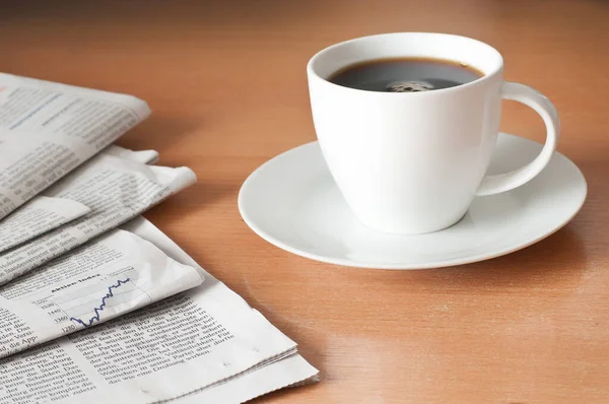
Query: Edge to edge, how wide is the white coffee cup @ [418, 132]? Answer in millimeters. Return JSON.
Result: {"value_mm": 89}
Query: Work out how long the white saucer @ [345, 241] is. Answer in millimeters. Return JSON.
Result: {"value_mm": 154}
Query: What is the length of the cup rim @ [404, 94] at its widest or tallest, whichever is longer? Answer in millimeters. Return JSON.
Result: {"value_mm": 86}
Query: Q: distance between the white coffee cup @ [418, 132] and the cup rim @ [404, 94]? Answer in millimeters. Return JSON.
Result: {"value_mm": 19}
